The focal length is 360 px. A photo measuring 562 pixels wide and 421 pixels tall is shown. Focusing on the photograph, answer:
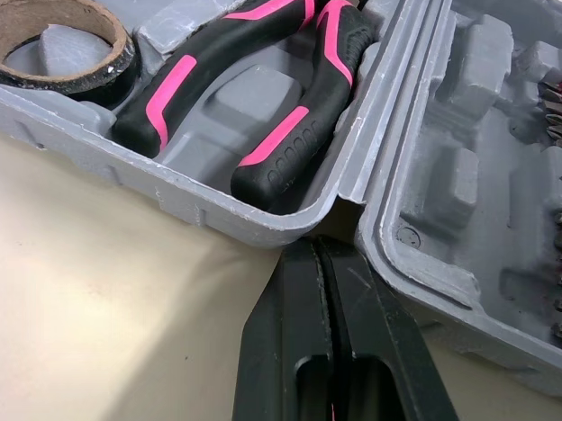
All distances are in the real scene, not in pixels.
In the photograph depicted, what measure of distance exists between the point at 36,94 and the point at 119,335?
0.061 meters

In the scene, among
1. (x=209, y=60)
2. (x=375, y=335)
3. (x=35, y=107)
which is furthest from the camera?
(x=209, y=60)

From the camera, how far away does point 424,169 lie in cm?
11.7

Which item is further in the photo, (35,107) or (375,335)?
(35,107)

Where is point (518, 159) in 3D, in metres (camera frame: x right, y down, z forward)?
(0.090, -0.019, 0.131)

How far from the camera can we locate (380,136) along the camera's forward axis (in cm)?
9.7

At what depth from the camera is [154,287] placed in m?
0.090

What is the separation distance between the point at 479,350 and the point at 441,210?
0.040 m

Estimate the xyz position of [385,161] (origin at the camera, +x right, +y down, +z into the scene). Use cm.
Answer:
(2.7, -1.2, 9.0)

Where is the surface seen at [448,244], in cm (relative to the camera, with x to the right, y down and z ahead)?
(5.1, 1.0, 10.7)

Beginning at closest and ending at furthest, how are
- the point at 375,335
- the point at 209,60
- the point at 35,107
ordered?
1. the point at 375,335
2. the point at 35,107
3. the point at 209,60

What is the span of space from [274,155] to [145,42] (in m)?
0.055

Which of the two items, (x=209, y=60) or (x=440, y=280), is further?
(x=209, y=60)

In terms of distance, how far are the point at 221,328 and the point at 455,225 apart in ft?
0.243

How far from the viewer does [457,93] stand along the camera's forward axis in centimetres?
12.9

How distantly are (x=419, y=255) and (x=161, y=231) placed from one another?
66mm

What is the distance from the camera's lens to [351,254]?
0.256 feet

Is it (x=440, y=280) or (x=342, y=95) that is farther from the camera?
(x=342, y=95)

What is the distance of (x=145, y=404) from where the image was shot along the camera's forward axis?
77mm

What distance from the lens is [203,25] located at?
0.111 meters

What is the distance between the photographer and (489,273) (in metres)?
0.104

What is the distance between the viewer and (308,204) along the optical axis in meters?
0.083

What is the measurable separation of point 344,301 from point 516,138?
119mm
